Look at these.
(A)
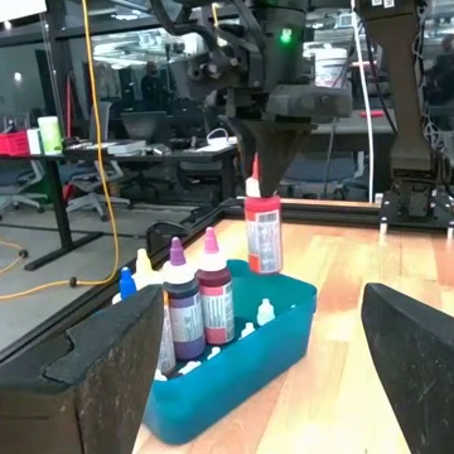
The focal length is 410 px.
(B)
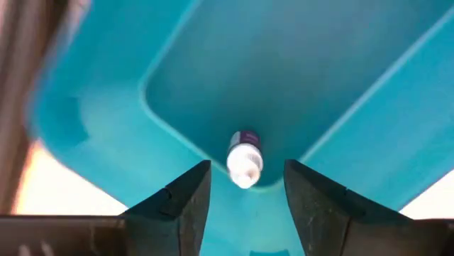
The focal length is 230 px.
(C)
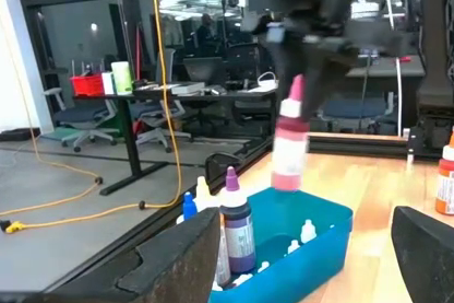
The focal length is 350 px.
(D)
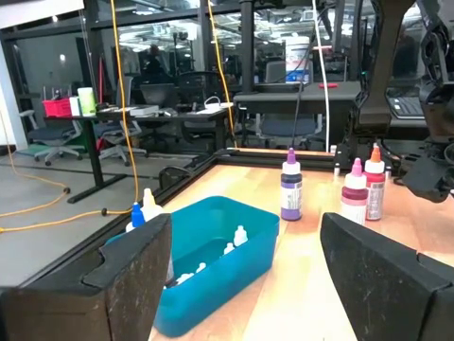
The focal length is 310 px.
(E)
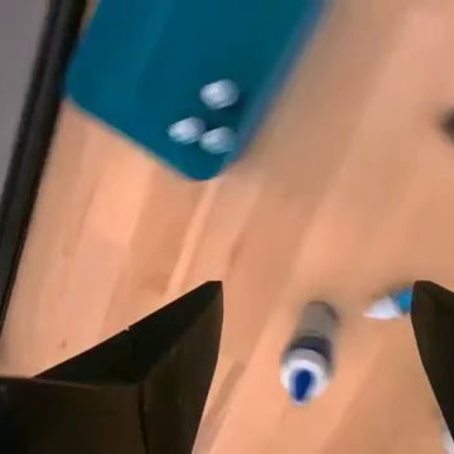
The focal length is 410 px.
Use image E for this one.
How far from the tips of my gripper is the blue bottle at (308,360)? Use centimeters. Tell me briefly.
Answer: Close to 15.8 cm.
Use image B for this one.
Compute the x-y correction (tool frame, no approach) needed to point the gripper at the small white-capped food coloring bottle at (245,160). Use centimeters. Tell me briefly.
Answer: Translate 0.2 cm to the left and 0.3 cm up.
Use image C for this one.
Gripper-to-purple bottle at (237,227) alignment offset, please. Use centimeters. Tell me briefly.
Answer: Adjust 4.9 cm to the left and 11.3 cm down.
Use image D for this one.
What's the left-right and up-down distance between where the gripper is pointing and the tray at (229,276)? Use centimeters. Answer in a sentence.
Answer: 0.3 cm to the left and 15.7 cm down should do it.
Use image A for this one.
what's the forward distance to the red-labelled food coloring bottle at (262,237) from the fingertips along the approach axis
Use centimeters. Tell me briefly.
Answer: 27.4 cm forward.
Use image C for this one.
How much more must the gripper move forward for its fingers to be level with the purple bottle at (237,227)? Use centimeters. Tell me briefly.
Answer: Looks like 18.9 cm.
